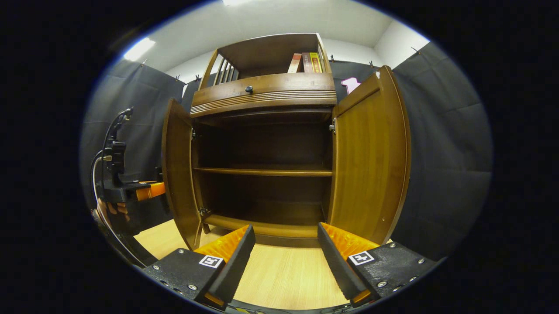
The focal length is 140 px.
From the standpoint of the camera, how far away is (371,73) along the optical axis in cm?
77.6

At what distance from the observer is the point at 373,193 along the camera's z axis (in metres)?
0.182

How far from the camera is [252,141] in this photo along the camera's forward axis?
2.759ft

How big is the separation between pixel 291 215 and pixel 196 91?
2.657 ft

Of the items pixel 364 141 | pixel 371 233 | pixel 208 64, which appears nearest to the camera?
pixel 371 233

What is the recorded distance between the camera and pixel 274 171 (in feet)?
1.510

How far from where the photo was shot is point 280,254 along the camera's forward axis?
44.4 centimetres

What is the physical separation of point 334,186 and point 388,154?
0.884 ft

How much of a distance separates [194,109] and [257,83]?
0.939 ft

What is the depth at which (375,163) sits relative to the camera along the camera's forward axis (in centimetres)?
18.3

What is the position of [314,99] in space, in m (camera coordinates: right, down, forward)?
(0.106, -0.217, 0.392)

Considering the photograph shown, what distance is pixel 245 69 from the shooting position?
0.822 metres

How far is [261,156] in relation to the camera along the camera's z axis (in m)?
0.840

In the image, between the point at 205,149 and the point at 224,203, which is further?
the point at 224,203

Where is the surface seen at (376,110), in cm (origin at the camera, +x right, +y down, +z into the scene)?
(14.5, -8.5, 16.2)

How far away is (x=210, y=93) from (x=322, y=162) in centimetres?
68.3

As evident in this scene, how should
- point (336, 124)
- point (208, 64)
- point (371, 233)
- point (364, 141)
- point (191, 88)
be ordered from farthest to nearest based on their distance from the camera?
point (191, 88) → point (208, 64) → point (336, 124) → point (364, 141) → point (371, 233)

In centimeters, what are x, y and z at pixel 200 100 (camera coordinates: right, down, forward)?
(-33.1, -27.9, 45.8)

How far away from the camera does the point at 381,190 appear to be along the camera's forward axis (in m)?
0.158

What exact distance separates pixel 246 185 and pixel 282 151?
339 millimetres

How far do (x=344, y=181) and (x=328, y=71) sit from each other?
0.448m

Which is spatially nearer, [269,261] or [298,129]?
[269,261]

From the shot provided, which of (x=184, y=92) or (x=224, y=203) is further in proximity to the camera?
(x=184, y=92)
